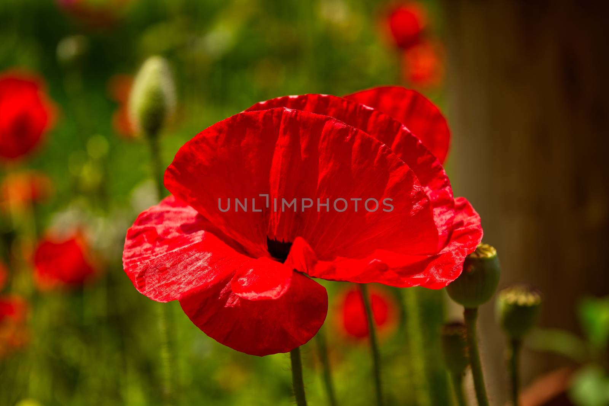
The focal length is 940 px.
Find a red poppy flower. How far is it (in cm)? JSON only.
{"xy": [291, 241], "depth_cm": 19.7}
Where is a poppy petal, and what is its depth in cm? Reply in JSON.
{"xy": [300, 176], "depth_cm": 19.1}
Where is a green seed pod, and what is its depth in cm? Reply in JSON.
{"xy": [152, 97], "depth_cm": 26.7}
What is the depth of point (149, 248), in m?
0.191
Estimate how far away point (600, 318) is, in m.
0.308
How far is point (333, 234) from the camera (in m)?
0.190
